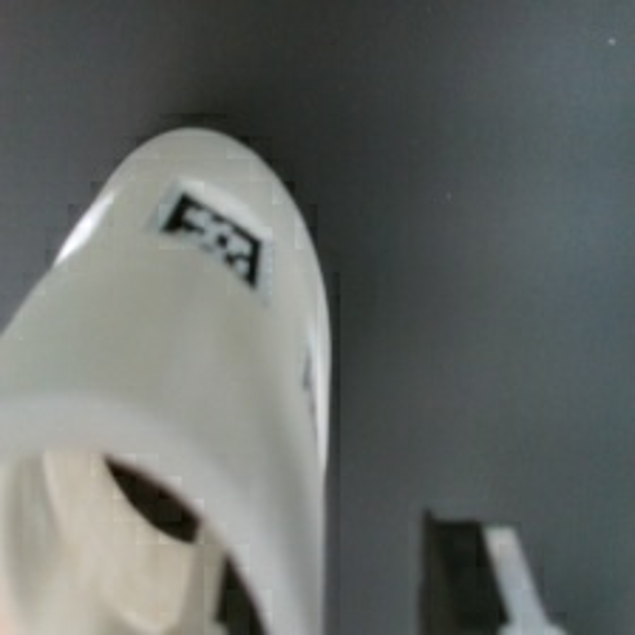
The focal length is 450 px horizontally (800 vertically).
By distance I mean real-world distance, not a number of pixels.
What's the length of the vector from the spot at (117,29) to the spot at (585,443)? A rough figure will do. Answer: around 19 centimeters
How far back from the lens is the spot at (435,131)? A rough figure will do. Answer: around 16 centimeters
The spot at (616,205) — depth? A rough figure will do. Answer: around 17 centimeters
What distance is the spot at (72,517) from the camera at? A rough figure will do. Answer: around 12 centimeters
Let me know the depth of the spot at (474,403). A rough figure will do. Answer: around 17 centimeters
